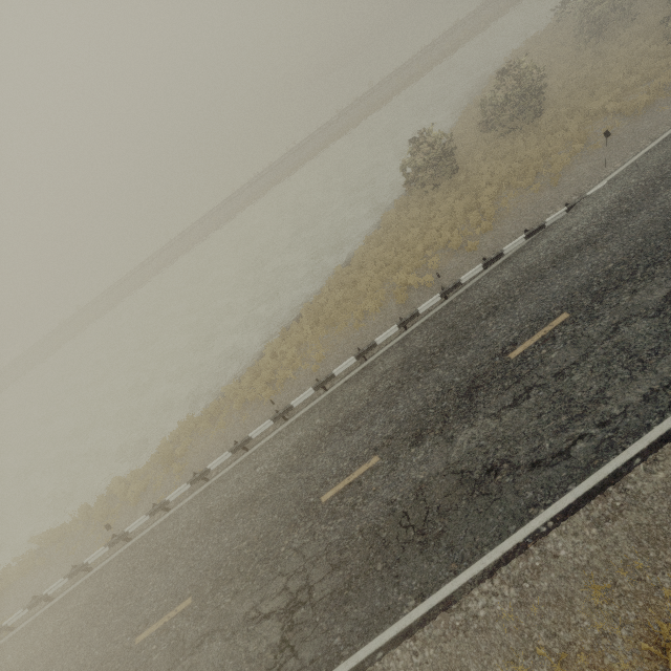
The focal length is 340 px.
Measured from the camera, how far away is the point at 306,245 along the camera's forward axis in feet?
77.9

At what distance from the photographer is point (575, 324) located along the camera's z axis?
33.2 feet

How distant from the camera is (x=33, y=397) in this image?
32.5m

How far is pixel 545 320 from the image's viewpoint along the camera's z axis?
10656 mm

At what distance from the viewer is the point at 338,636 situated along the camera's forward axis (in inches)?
324

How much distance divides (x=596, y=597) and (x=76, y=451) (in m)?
26.7

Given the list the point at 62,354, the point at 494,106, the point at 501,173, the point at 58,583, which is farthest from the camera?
the point at 62,354

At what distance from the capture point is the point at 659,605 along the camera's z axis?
6309mm

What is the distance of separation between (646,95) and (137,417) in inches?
1196

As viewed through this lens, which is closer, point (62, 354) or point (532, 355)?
point (532, 355)

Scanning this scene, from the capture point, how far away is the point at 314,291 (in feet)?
63.1

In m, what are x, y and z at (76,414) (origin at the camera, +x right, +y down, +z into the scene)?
(-19.51, 5.95, 25.22)

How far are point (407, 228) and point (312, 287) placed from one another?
6239 millimetres

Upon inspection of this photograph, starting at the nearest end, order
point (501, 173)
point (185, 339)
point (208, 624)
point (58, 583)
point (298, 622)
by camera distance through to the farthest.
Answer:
point (298, 622) < point (208, 624) < point (58, 583) < point (501, 173) < point (185, 339)

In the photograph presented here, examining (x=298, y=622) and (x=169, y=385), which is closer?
(x=298, y=622)

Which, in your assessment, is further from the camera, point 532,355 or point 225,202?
point 225,202

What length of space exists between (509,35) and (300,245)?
27875mm

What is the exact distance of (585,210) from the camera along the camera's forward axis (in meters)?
12.8
